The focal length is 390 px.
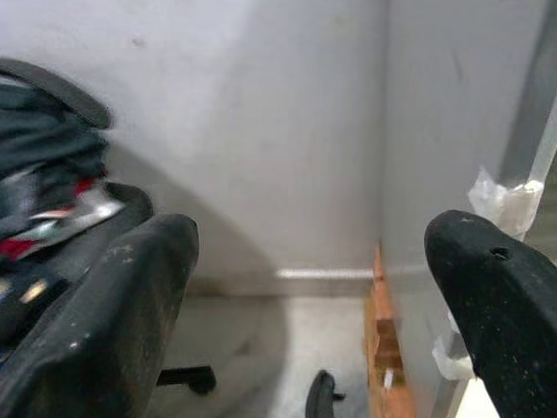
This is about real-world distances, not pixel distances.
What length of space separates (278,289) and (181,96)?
0.53m

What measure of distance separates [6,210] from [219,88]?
38.2 centimetres

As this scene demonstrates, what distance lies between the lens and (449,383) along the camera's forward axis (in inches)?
15.29

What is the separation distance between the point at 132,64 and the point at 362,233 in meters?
0.57

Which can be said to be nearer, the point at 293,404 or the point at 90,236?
the point at 90,236

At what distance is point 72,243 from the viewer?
55.8cm

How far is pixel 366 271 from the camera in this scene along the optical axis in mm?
926

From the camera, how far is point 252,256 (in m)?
0.94

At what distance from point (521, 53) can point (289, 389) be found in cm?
81.0

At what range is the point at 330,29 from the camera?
605mm

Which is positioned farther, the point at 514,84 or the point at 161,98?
the point at 161,98

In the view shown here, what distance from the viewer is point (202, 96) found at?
0.71 metres

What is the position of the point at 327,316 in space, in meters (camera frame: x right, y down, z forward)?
(0.120, 0.269, 0.951)

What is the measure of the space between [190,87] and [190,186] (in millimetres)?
225

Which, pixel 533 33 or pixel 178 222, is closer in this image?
pixel 178 222

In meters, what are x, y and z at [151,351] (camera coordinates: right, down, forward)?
(-0.024, 0.027, 0.072)

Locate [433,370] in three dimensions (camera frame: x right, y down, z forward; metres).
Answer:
(0.172, 0.179, 0.416)

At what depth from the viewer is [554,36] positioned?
0.574 ft

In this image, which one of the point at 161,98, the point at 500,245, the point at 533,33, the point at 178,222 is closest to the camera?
the point at 500,245

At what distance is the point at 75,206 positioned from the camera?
1.888 feet

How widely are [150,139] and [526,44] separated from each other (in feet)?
2.35

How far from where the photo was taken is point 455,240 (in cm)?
8.5

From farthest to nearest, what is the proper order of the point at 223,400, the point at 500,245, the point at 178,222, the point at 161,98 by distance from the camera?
the point at 223,400
the point at 161,98
the point at 178,222
the point at 500,245
